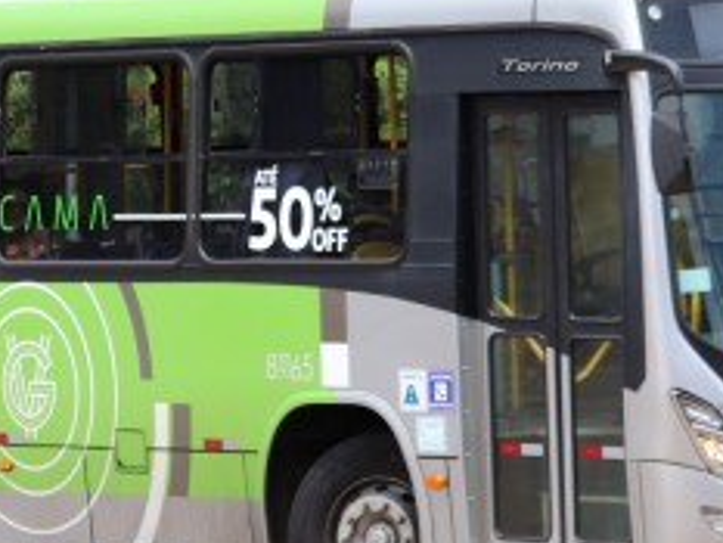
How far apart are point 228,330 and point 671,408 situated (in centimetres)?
263

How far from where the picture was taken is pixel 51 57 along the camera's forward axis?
19.5 m

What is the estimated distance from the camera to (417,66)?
17864mm

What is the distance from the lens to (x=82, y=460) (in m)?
19.3

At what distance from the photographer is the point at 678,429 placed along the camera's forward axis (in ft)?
55.1

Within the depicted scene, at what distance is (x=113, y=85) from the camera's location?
62.8 feet

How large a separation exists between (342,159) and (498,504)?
1788 millimetres

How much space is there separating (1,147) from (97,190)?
77 centimetres

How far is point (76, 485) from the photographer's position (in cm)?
1936

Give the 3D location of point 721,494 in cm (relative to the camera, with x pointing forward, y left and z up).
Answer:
(1676, -148, -92)

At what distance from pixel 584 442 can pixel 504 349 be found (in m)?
0.59

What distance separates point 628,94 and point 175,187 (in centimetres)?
269

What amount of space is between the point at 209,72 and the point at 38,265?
4.81 ft

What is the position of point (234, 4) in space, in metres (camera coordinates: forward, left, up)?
(18.67, 0.59, 1.24)

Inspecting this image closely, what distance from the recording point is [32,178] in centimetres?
1955

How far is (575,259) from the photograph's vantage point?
17.3 metres

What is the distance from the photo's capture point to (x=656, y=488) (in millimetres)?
16886

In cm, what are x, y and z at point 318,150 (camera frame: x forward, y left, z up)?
(1832, 20, 55)
